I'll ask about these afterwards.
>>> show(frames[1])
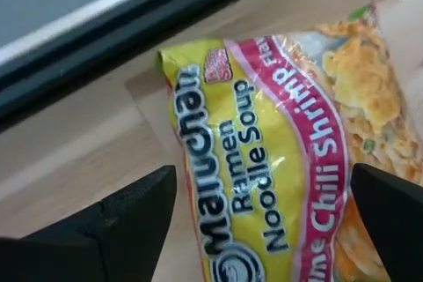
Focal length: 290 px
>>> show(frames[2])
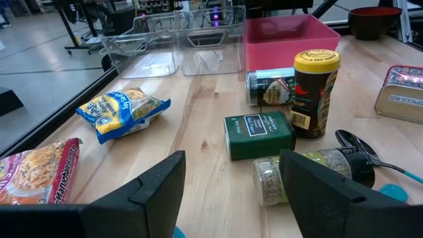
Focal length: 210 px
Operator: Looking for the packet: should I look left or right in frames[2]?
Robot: Left
